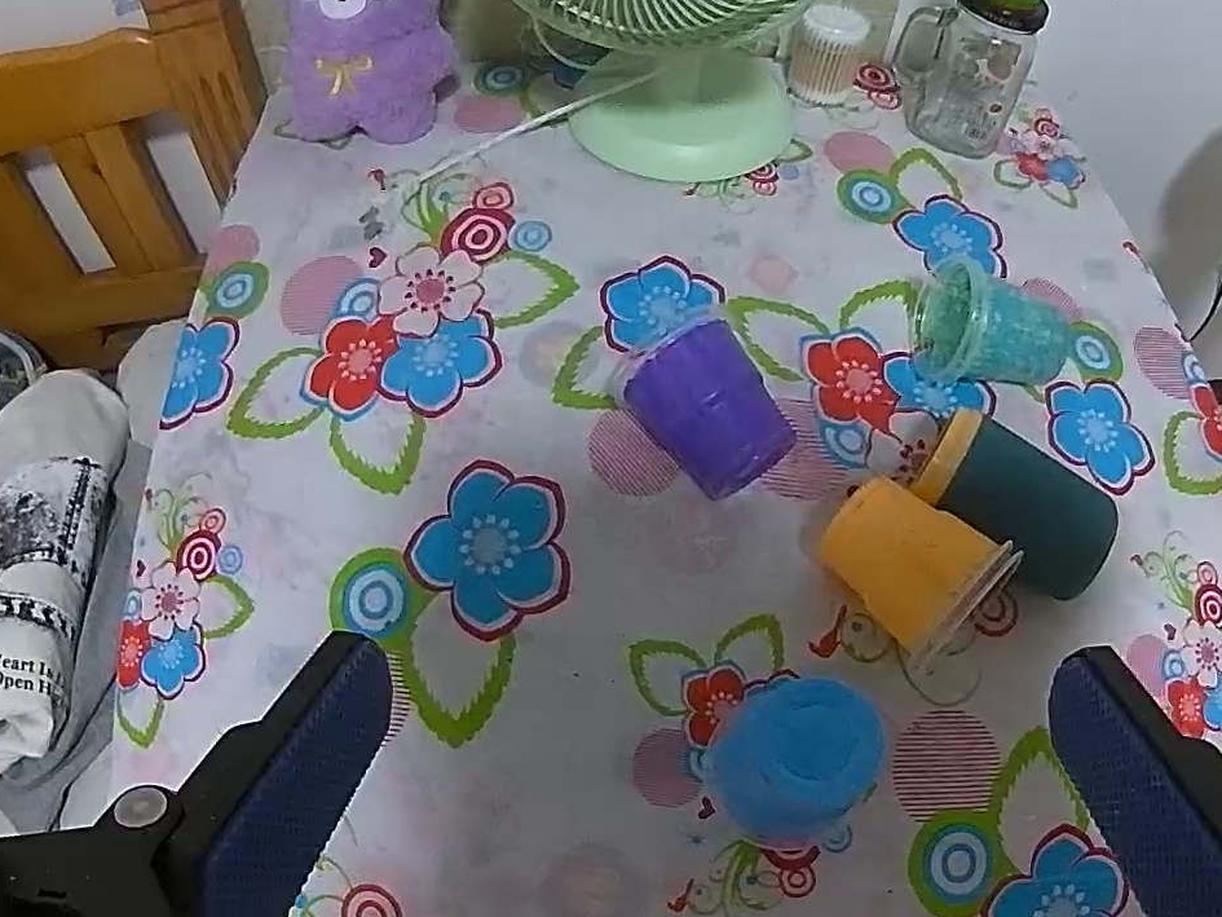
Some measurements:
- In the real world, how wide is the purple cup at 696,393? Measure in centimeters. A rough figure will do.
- 6 cm
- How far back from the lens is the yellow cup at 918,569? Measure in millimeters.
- 347 mm
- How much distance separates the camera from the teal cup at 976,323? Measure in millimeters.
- 427 mm
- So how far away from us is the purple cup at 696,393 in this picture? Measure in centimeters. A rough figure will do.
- 39 cm
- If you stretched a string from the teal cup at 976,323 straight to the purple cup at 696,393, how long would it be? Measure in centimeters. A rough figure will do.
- 17 cm
